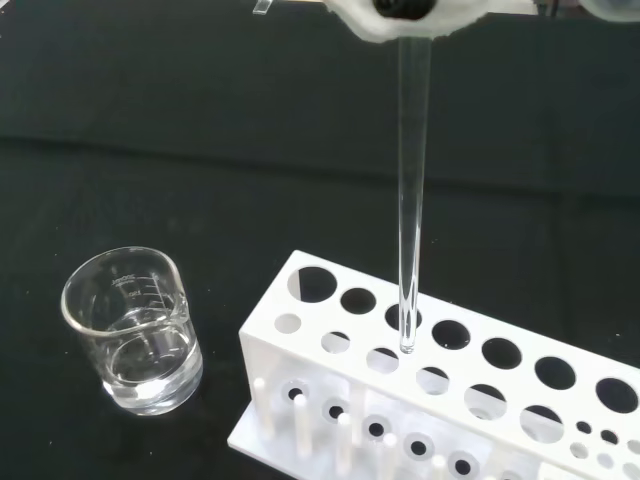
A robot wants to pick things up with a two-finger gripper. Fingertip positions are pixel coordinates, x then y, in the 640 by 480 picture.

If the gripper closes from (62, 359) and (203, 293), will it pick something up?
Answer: Yes

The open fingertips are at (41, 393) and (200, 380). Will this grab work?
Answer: No

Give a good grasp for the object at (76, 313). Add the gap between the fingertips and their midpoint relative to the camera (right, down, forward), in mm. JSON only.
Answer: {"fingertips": [[58, 347], [200, 289]], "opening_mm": 90, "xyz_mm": [-119, 48, 384]}

